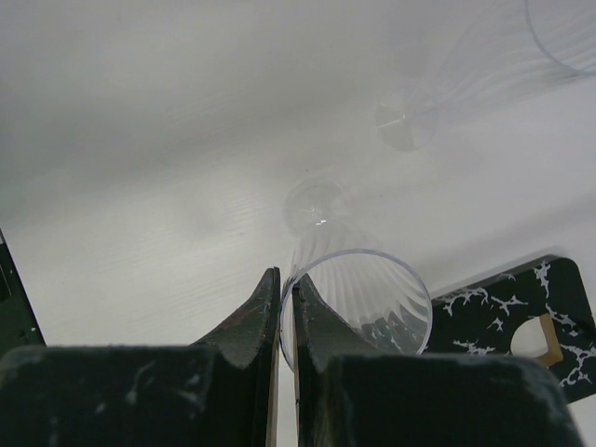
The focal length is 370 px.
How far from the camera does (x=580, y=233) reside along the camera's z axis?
0.350 metres

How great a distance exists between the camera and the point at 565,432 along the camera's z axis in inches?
1.19

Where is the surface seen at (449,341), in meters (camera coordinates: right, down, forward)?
(0.140, 0.106, 0.335)

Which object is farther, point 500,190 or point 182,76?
point 500,190

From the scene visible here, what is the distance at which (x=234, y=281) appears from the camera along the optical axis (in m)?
0.339

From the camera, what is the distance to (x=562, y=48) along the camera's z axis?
1.095ft

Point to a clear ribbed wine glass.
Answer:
(358, 298)

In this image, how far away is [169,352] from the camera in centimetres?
3.4

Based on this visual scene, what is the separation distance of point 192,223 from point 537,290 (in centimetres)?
32.4

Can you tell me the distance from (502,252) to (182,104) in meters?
0.328

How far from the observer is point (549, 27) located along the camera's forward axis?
0.332m

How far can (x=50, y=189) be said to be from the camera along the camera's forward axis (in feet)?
1.067

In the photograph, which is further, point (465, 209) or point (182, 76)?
point (465, 209)

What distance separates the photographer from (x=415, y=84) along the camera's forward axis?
0.331 meters

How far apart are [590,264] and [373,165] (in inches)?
9.31

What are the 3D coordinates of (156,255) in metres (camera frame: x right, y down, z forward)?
(-0.129, 0.027, 0.334)

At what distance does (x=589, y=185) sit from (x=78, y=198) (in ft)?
1.568
